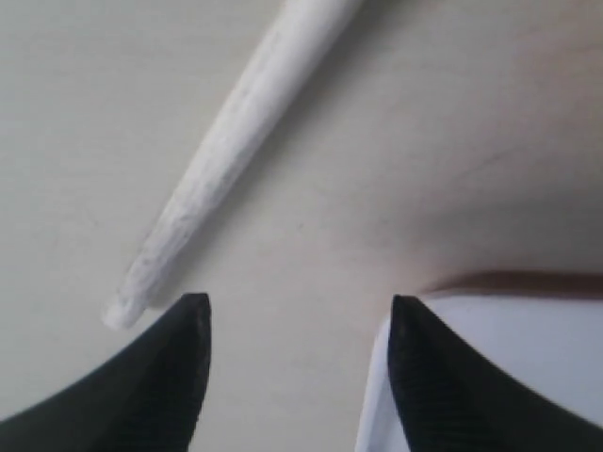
* **camera-nearest of point (392, 121) and point (57, 380):** point (392, 121)
* **point (575, 292) camera distance (mm):** 164
* **point (296, 283) depth (mm):** 173
* **camera range to point (333, 335) (mm):** 195
* **depth separation point (517, 397) to point (89, 193) (mm):** 75
* **3D distance between point (517, 397) and point (575, 292) (mm):** 109
